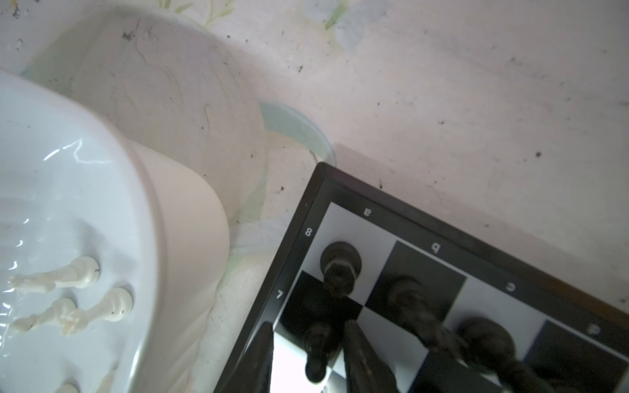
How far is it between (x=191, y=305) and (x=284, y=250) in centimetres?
4.3

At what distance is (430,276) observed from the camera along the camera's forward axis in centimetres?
9.5

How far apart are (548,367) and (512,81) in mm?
117

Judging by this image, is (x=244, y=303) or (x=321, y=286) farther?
(x=244, y=303)

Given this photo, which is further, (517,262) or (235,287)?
(235,287)

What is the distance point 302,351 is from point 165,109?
14.9cm

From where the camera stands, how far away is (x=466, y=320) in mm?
92

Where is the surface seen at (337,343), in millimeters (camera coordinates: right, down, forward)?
(14, 58, 101)

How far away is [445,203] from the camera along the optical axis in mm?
109

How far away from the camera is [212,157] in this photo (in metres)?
0.129

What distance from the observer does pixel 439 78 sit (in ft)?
0.361

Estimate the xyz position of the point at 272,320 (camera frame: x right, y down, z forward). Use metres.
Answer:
(-0.017, 0.051, 0.106)

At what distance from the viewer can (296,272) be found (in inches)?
4.12

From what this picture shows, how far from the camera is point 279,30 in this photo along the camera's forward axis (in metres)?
0.123

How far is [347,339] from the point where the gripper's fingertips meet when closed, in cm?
1.8

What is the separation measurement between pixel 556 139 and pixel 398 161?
0.227 ft

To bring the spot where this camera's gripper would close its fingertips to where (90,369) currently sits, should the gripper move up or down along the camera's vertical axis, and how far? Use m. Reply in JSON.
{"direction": "down", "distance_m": 0.047}

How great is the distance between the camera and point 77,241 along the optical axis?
0.142 metres

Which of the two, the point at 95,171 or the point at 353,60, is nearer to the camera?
the point at 353,60

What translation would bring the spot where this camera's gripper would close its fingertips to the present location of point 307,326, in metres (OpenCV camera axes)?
(0.001, 0.002, 0.010)

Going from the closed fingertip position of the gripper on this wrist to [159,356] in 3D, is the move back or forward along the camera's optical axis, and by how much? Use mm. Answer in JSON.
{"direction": "back", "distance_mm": 21}

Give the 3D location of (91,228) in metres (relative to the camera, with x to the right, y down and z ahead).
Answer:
(-0.137, 0.012, 0.140)

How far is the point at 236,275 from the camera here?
0.125 metres

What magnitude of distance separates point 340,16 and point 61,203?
202mm

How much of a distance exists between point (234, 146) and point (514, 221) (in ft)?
0.483
